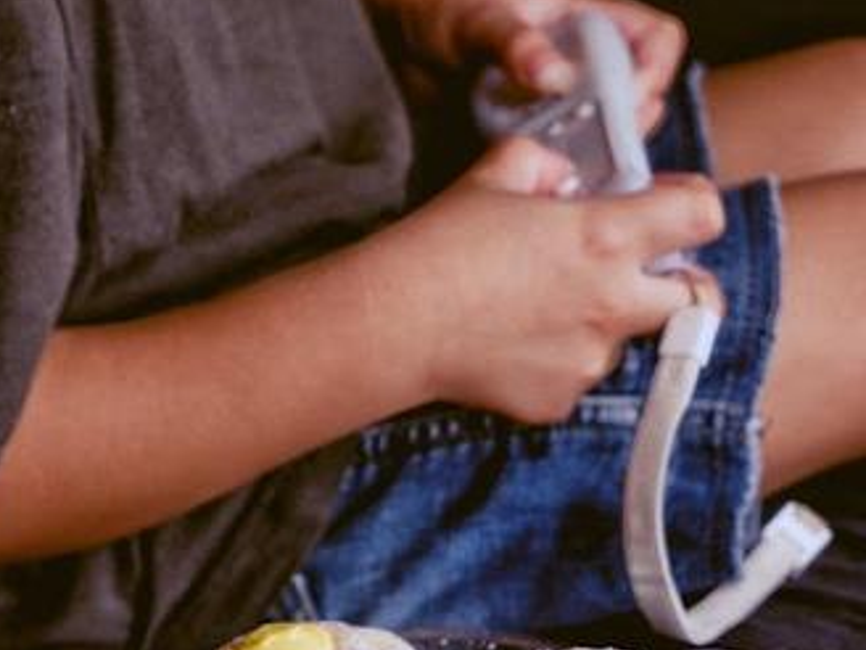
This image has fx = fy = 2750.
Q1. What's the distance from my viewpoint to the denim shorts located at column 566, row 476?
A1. 31.5 in

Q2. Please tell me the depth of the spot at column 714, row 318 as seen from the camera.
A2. 30.5 in

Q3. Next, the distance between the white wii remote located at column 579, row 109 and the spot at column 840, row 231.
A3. 3.5 in

